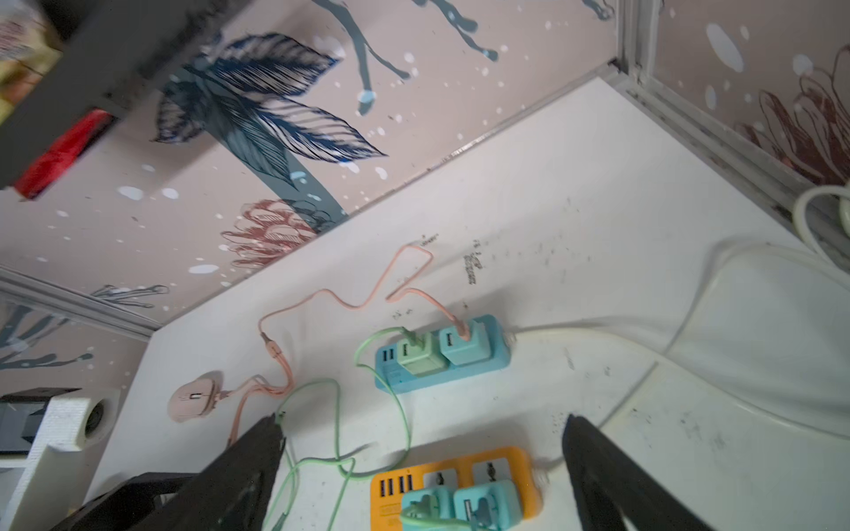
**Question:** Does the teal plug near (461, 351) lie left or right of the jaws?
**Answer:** Should be right.

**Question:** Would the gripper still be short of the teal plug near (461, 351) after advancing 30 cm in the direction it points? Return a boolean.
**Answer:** false

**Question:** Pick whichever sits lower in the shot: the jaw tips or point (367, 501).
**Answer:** In the shot, point (367, 501) appears lower than the jaw tips.

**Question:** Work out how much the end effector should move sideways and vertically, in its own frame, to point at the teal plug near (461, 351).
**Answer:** The gripper should go 3.6 cm to the right and 11.0 cm down.

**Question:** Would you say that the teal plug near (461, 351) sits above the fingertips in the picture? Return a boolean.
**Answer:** True.

